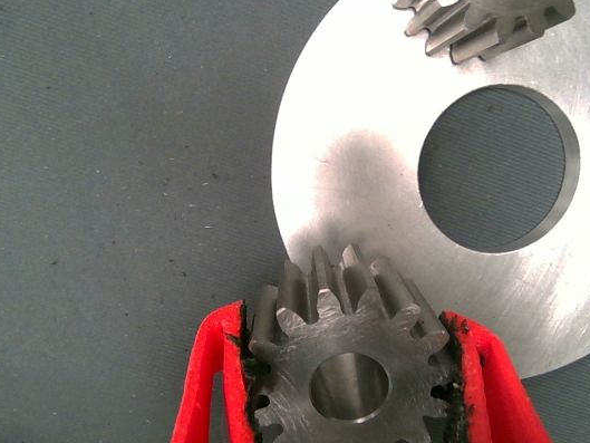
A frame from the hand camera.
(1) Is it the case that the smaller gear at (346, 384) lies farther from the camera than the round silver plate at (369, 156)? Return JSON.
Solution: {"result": false}
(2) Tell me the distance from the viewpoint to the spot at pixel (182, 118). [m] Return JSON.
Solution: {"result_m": 0.133}
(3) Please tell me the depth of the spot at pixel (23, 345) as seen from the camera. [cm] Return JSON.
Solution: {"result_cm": 14.3}
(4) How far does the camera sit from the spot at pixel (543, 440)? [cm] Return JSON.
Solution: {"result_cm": 6.5}
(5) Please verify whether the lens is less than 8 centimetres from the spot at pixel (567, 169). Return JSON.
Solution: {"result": false}
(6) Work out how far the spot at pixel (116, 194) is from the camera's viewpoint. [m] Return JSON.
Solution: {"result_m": 0.136}
